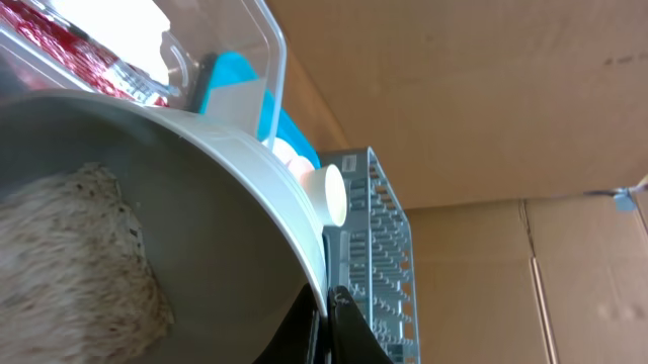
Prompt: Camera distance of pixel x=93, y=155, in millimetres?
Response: 122 mm

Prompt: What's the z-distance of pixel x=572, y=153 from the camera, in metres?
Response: 0.810 m

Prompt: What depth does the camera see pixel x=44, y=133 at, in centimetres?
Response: 10.4 cm

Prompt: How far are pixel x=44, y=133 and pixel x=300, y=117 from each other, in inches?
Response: 19.0 in

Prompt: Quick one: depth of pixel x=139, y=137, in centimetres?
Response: 11.7 cm

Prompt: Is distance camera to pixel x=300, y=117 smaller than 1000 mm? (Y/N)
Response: Y

